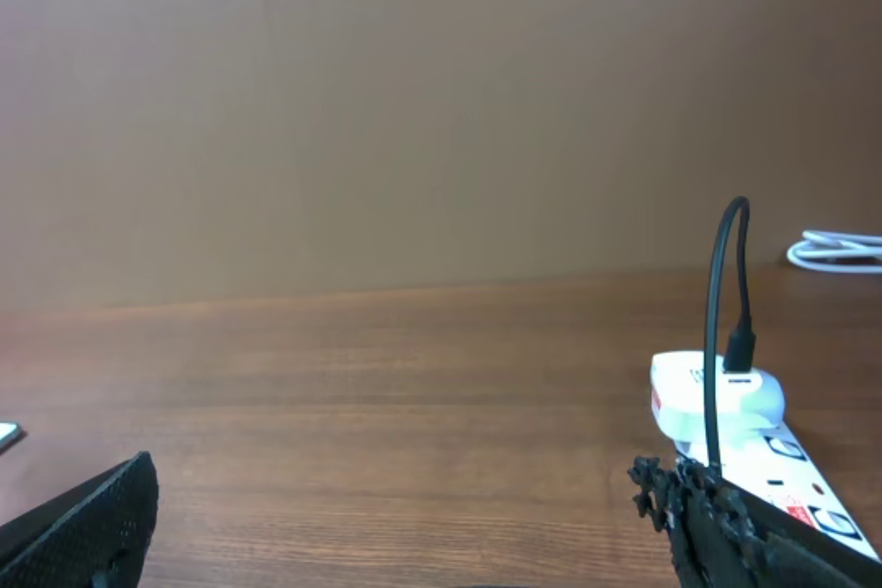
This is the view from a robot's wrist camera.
What is the Euclidean distance from the gripper fingertips to the socket seen at 788,474 in meters? Round it.
Answer: 0.29
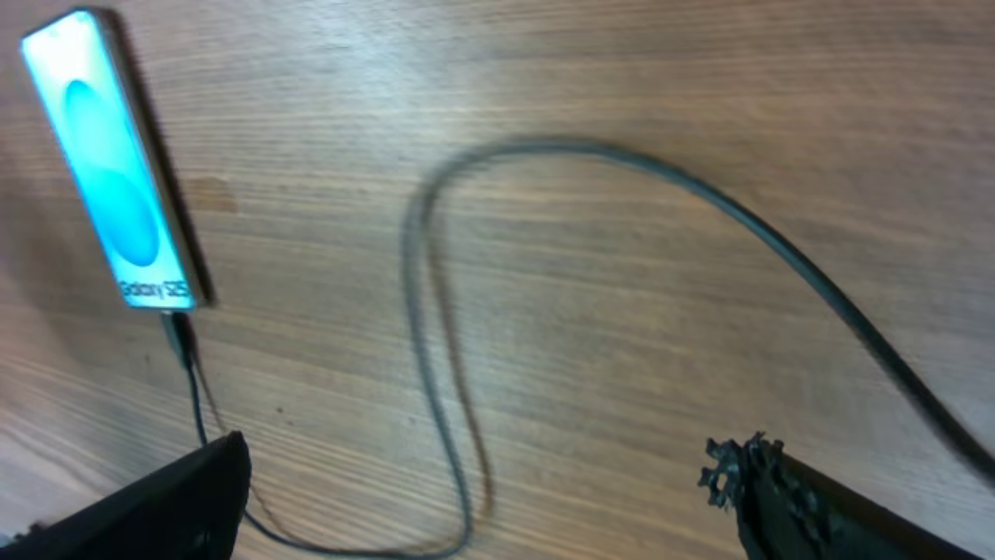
What is the Euclidean distance from the gripper fingertips to the charger seen at 816,279 in meters? Round it.
Answer: 0.11
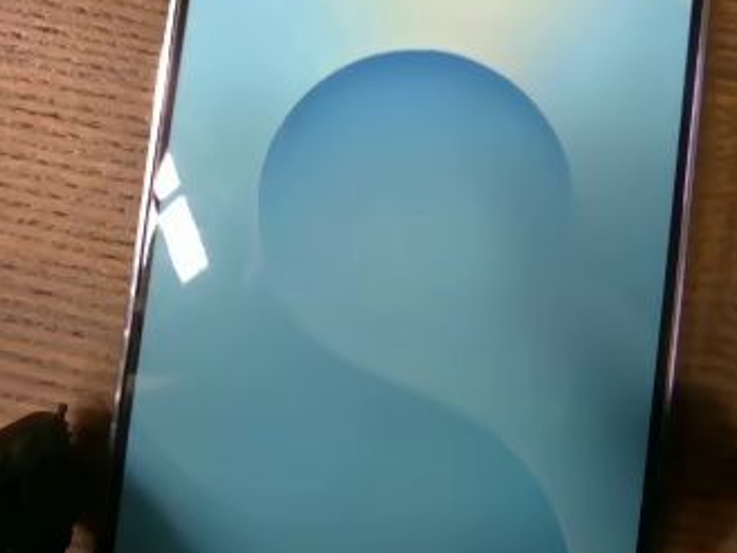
What is the Euclidean distance from the gripper fingertips to the phone seen at 430,174 in meters? Round it.
Answer: 0.04
